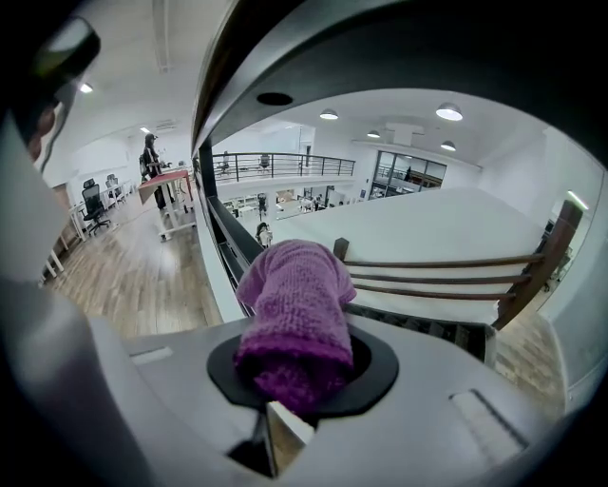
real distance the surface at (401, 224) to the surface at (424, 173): 6.24 meters
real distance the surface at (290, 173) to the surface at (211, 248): 4.76 meters
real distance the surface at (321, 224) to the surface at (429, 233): 1.45 meters
